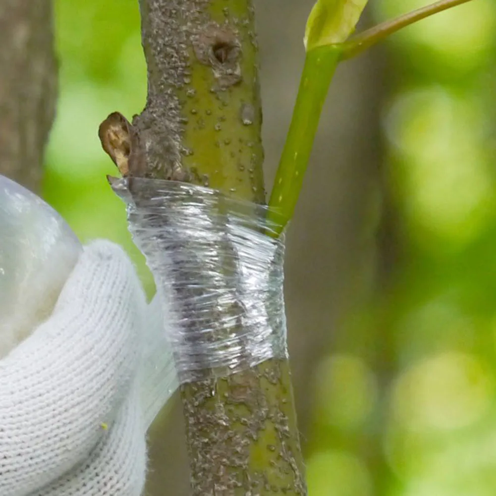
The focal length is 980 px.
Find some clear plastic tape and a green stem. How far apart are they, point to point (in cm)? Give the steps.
Clear plastic tape: pixel (209, 275), depth ≈ 21.9 cm
Green stem: pixel (302, 132), depth ≈ 21.9 cm
Difference across the image ≈ 3.8 cm
Depth difference = 21.9 − 21.9 = 0.0 cm
Distance = √(difference across the image² + depth difference²) = √(3.8² + 0.0²) = 3.8 cm
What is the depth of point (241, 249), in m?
0.221
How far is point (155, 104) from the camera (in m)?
0.224
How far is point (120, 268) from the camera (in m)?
0.218
